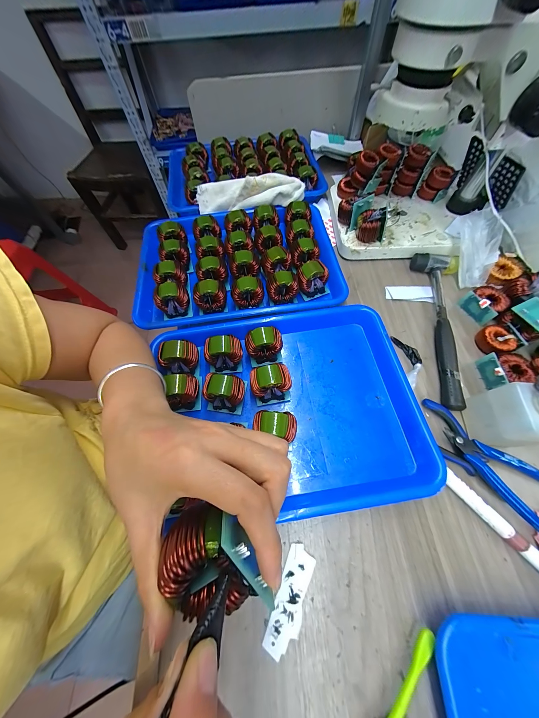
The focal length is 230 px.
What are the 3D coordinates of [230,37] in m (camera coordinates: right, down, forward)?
(-0.136, -1.133, 0.815)

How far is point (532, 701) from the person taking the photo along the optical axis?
19.3cm

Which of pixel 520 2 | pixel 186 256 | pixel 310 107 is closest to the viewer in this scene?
pixel 520 2

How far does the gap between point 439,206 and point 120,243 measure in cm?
186.6

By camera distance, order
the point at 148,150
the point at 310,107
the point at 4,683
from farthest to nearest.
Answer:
the point at 148,150
the point at 310,107
the point at 4,683

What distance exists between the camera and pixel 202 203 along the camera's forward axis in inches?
18.09

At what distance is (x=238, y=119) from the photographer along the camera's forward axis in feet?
1.926

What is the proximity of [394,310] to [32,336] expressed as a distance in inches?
17.55

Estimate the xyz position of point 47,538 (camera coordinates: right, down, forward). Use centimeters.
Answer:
(-17.1, 13.9, 17.8)

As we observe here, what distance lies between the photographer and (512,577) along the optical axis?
228mm

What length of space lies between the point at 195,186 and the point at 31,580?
1.881ft

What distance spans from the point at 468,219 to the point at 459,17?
0.219m

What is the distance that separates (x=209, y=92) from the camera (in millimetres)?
515

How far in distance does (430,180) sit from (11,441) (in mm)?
675

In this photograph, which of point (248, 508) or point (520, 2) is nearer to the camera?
point (248, 508)

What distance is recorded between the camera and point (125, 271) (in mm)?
1624

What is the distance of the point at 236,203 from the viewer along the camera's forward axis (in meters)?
0.448

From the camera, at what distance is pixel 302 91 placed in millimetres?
539

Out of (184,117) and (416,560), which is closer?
(416,560)

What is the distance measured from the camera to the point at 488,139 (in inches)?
13.41

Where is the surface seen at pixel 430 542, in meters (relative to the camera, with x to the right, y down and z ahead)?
(0.168, 0.191, 0.241)

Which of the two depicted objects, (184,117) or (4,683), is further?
(184,117)

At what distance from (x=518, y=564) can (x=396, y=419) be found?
6.67 inches
